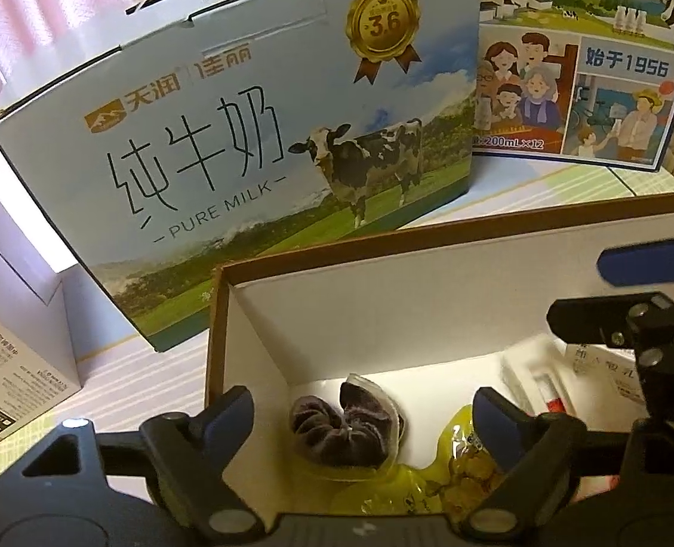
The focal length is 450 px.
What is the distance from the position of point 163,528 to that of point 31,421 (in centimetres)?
31.8

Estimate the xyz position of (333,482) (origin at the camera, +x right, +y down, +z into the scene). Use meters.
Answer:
(-0.003, 0.108, 0.212)

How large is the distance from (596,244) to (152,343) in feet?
0.924

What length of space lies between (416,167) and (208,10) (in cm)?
18.1

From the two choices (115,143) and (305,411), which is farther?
(305,411)

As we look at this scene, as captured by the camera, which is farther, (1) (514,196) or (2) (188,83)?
(1) (514,196)

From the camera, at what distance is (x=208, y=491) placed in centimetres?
6.8

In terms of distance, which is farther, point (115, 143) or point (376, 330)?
point (376, 330)

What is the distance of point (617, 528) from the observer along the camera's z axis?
0.160ft

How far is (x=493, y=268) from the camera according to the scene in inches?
7.77

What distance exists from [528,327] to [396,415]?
0.093 metres

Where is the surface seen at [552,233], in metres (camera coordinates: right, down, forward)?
(0.096, -0.018, 0.182)

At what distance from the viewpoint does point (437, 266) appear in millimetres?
193

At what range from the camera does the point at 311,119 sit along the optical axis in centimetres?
23.5

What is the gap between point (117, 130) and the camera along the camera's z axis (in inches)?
7.29

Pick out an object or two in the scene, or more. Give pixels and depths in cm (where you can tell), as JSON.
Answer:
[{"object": "white holder", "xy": [532, 378], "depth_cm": 24.6}, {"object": "dark blue milk carton", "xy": [574, 44], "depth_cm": 27.4}, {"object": "yellow packet", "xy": [436, 485], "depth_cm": 20.3}, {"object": "clear packet", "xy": [344, 429]}, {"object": "pale blue milk carton", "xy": [257, 145], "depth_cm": 23.1}]

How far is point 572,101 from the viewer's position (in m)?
0.313

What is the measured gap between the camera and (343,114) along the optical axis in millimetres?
244
